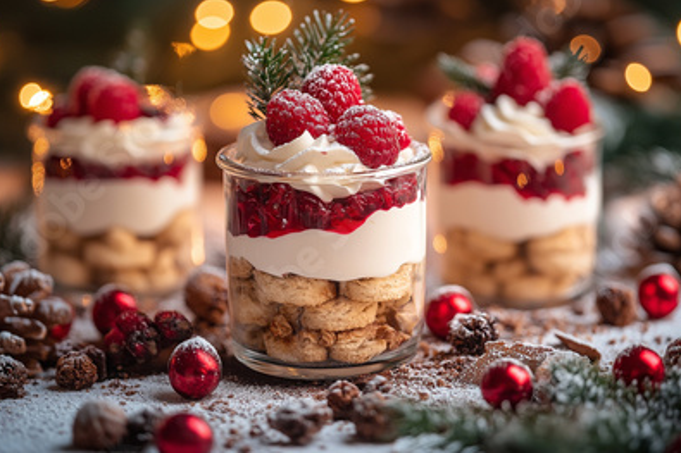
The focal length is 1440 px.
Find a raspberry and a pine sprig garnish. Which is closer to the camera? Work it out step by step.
Raspberry: pixel (523, 71), depth ≈ 59.3 cm
Pine sprig garnish: pixel (266, 73), depth ≈ 51.9 cm
Depths: 51.9 < 59.3
Closer: pine sprig garnish
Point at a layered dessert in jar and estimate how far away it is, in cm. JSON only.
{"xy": [326, 233], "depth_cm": 49.2}
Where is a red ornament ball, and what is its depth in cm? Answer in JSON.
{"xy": [195, 369], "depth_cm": 49.6}
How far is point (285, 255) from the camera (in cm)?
49.5
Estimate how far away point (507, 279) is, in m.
0.595
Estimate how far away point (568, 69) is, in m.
0.618
